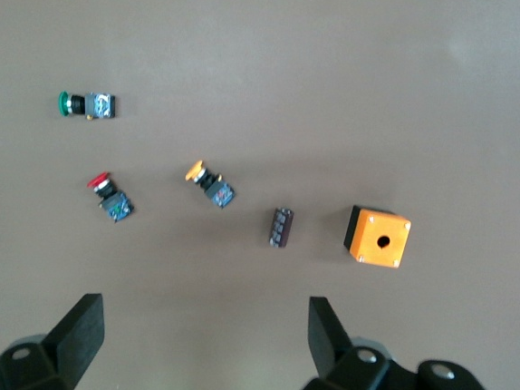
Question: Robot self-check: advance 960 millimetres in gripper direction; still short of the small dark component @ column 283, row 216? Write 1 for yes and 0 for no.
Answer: 0

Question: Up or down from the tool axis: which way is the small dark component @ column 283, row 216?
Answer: down

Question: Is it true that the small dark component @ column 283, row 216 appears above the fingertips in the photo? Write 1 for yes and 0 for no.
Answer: 1

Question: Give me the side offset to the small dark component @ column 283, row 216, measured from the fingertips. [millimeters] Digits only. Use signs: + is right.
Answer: 98

